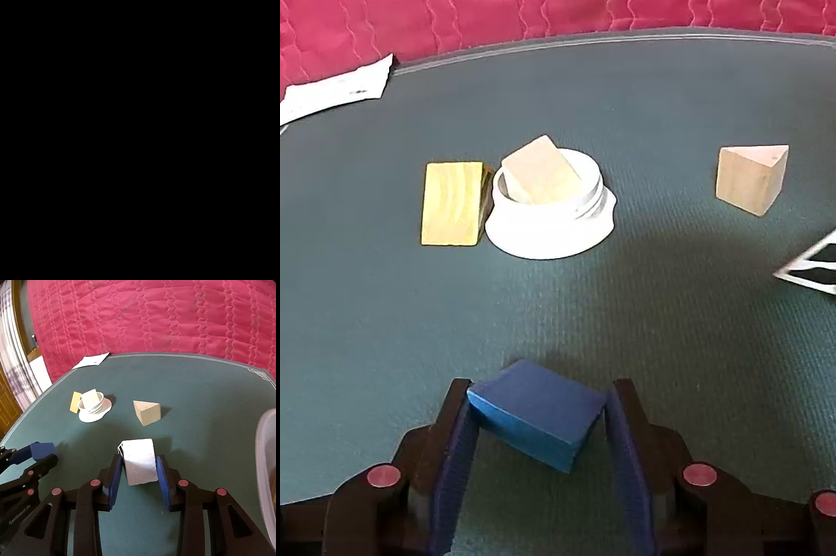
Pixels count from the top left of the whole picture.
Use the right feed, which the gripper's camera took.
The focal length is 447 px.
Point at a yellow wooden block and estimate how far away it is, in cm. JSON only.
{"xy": [455, 203], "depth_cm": 21.1}
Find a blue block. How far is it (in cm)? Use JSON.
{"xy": [537, 422], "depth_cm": 10.2}
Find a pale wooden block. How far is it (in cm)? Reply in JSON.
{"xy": [542, 177], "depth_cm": 20.2}
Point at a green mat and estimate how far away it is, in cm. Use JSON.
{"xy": [688, 114], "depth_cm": 28.7}
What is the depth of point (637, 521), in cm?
7.8
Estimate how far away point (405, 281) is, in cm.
20.0
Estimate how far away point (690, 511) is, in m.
0.07
